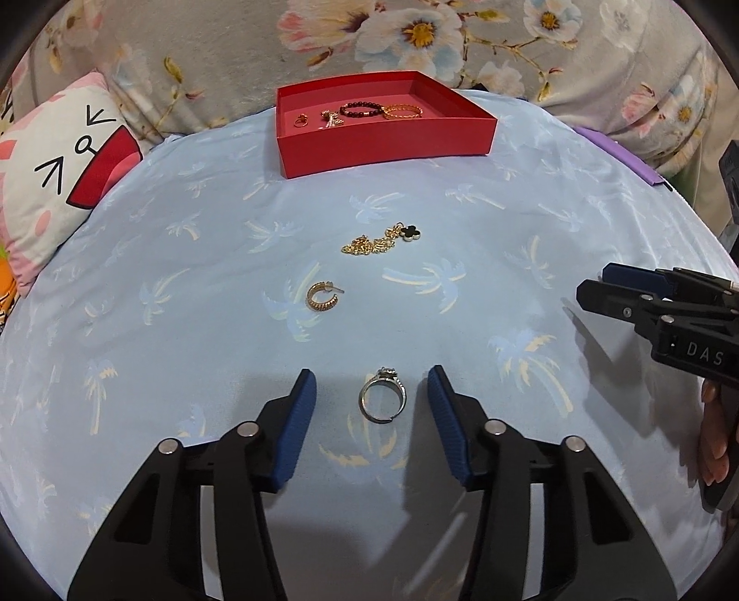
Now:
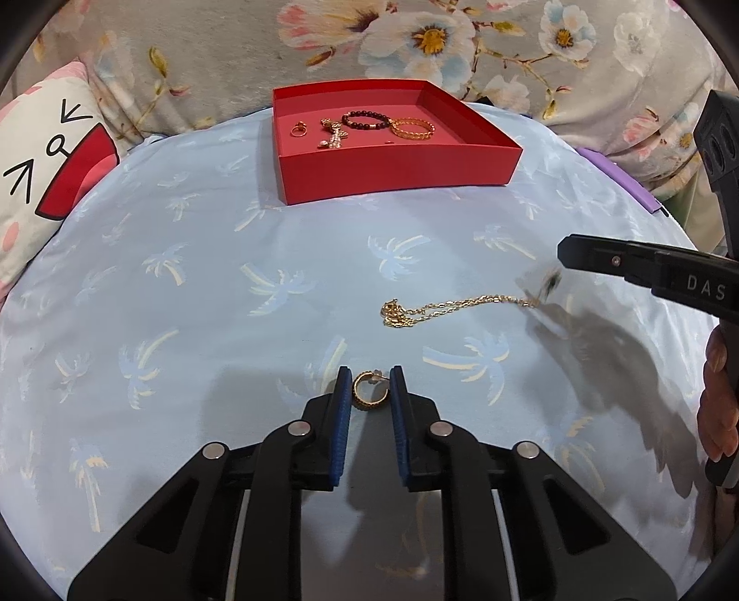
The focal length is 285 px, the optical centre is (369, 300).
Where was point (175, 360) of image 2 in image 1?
[186, 287]
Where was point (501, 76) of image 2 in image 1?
[492, 62]
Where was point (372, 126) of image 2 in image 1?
[366, 114]
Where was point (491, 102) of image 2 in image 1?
[485, 88]
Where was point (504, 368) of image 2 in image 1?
[459, 286]
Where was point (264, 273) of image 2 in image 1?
[263, 225]
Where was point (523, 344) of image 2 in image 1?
[482, 269]
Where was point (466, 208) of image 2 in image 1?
[442, 173]
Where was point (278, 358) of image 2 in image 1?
[266, 278]
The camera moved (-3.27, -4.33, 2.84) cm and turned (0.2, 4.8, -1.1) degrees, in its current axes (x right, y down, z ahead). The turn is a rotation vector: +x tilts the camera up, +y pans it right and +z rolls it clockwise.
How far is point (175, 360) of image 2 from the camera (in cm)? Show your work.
Same point in image 1: (186, 287)
Lens distortion: too large to triangulate
Depth by eye ≈ 12.7 cm
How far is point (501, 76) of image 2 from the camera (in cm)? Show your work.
Same point in image 1: (492, 62)
Lens distortion: too large to triangulate
Depth by eye ≈ 40.4 cm
